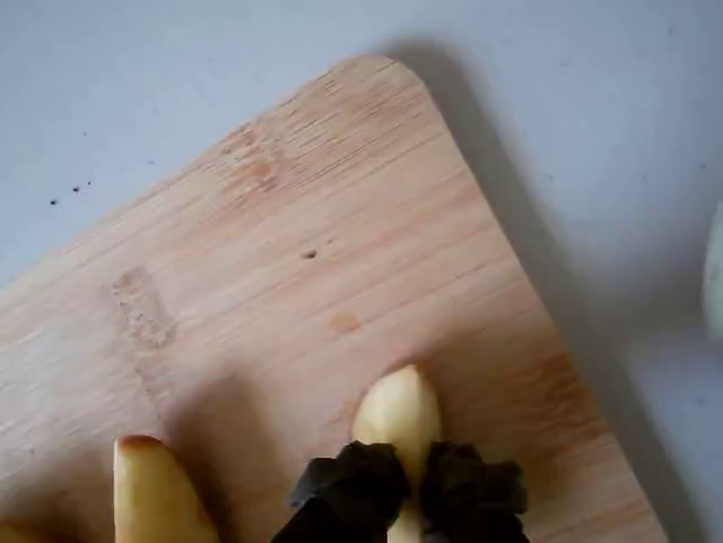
What's the distance from my viewpoint to the spot at (530, 98)? Roughly is fine.
Answer: about 108 millimetres
How far away does the spot at (70, 344) sit from the point where this was shot? Roughly is fine.
Answer: about 132 millimetres
How far is the spot at (69, 35) away from the spot at (599, 122)? Roughly is fine.
Answer: about 168 millimetres
What is the Euclidean distance between the spot at (128, 26) and the spot at (70, 344)? Roughly is fine.
Answer: about 107 millimetres
